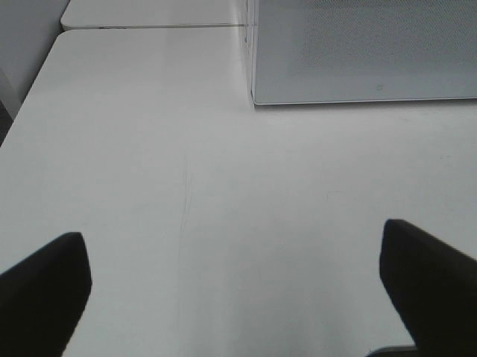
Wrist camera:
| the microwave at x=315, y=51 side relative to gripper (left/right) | right |
